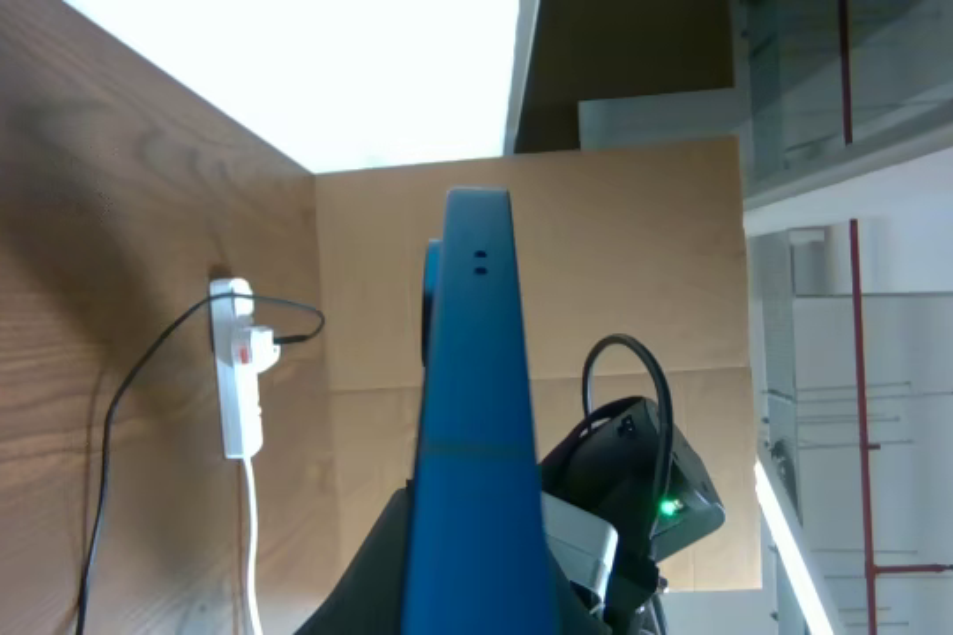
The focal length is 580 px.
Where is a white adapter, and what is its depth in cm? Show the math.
Pixel: (247, 351)
Endpoints: (240, 279), (255, 451)
Span in the image = √((255 − 240)² + (451 − 279)²) = 173 px
Actual span ≈ 20.3 cm
Distance from the camera = focal length × actual span ÷ span in the image = 580 × 20.3 ÷ 173 = 68.1 cm
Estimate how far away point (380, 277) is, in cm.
105.3
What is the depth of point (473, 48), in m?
0.582
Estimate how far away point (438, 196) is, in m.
1.032
